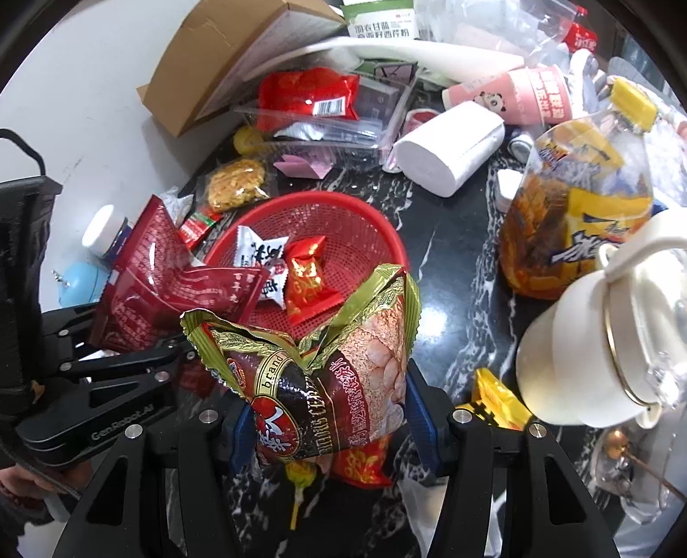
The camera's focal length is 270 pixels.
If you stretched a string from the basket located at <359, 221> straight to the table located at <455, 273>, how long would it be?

0.100 m

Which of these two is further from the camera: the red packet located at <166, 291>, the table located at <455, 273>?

The table

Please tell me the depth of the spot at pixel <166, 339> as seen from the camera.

0.124 m

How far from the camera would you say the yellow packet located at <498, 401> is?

0.148 m

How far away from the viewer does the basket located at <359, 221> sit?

0.220 m

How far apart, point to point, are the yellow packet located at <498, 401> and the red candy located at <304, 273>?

0.184 m

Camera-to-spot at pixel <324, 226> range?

0.241 m

